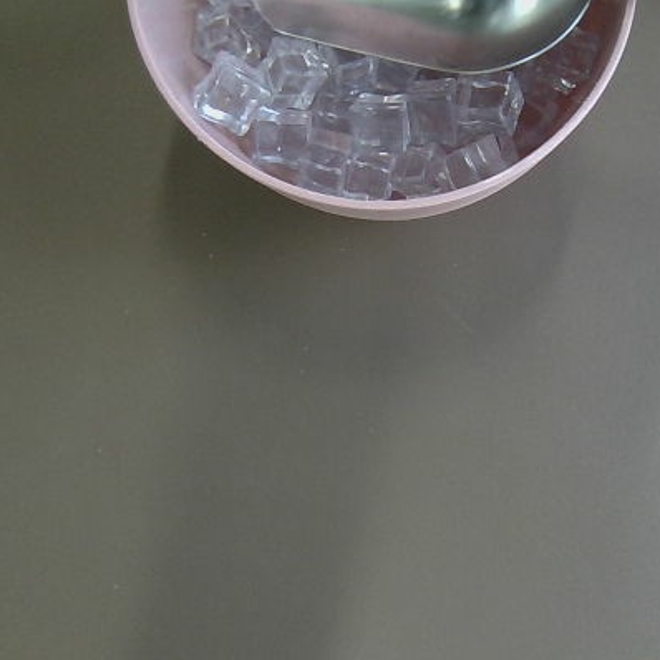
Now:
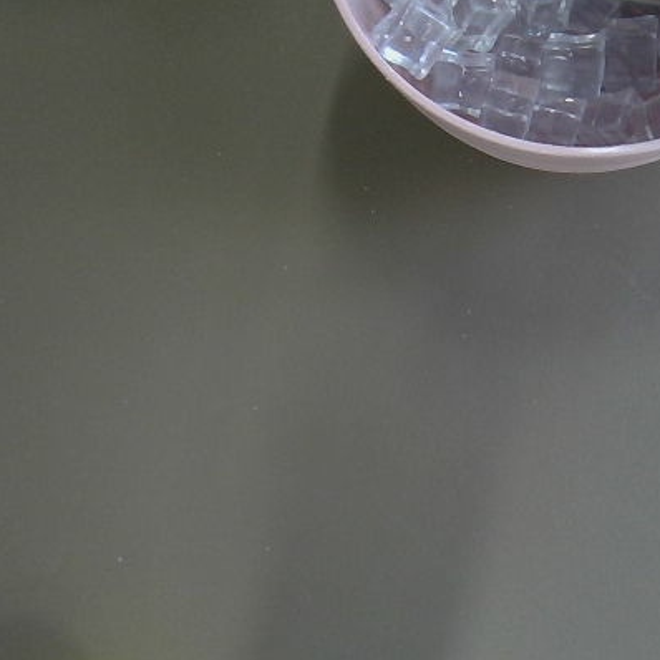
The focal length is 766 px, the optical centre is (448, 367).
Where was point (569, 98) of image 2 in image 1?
[382, 152]
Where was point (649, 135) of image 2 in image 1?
[451, 185]
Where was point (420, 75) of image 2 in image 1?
[241, 131]
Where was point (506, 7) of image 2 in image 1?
[319, 70]
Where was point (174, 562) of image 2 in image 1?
[20, 608]
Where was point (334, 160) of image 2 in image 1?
[170, 208]
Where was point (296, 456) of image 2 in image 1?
[140, 495]
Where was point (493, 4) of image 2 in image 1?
[307, 67]
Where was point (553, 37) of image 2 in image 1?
[363, 97]
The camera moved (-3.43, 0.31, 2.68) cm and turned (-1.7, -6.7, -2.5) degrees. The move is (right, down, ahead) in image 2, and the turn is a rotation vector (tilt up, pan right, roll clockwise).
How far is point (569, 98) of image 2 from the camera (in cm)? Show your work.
Same point in image 1: (382, 152)
Lens distortion: small
With the camera's turn undone = (382, 152) rotated by (1.7, 6.7, 2.5) degrees = (482, 127)
Shift in x = 482 - 569 = -87 px
Pixels from centre = 482 - 448 = 34 px
Depth = (focal length · move right - pixels from centre · move ahead) / shift = (766 · (-3.43) - 34 · 2.68) / (-87) = (-2627.38 - 91.12) / (-87) = -2718.5 / (-87) = 31.2 cm
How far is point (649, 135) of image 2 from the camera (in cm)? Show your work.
Same point in image 1: (451, 185)
Lens distortion: small
With the camera's turn undone = (451, 185) rotated by (1.7, 6.7, 2.5) degrees = (550, 162)
Shift in x = 550 - 649 = -99 px
Pixels from centre = 550 - 448 = 102 px
Depth = (focal length · move right - pixels from centre · move ahead) / shift = (766 · (-3.43) - 102 · 2.68) / (-99) = (-2627.38 - 273.36) / (-99) = -2900.74 / (-99) = 29.3 cm
